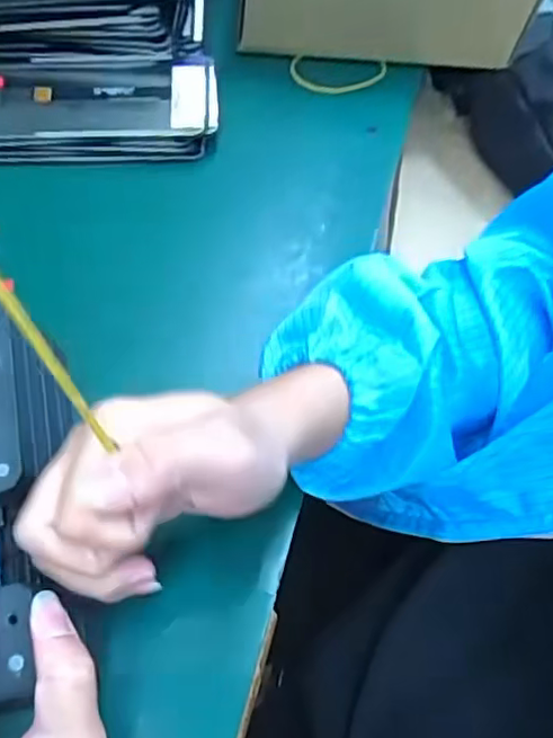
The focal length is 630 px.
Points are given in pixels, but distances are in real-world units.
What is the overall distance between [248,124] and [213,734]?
15.87 inches

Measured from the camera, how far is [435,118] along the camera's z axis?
0.622 m

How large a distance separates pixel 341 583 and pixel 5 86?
0.423m

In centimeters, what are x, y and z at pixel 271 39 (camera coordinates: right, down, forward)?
(-1.4, -21.9, 53.6)

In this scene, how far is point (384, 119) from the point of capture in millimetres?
524

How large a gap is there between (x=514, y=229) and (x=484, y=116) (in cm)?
18.4

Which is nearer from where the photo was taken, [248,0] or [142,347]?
[142,347]

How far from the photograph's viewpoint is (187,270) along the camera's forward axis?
0.445 m

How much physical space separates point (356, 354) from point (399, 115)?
0.856 ft

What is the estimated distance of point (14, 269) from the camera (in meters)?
0.419

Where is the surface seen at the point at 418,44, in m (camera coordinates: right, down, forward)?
(0.086, -0.208, 0.542)

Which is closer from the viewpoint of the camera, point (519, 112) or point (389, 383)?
point (389, 383)

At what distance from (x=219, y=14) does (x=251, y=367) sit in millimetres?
304

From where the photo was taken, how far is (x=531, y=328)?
36.4 centimetres

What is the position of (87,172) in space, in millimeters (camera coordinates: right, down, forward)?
(-136, -128, 471)

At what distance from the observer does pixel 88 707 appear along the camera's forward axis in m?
0.200

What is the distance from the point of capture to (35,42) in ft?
1.645

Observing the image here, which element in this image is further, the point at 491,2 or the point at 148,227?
the point at 491,2

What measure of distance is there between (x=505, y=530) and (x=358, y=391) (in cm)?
9.3

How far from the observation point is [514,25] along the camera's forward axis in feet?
1.749

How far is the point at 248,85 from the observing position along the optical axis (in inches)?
20.95

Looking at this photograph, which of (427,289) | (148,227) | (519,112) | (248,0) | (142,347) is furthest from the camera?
(519,112)

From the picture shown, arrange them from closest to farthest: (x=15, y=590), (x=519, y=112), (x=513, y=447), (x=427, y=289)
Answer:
(x=15, y=590)
(x=513, y=447)
(x=427, y=289)
(x=519, y=112)
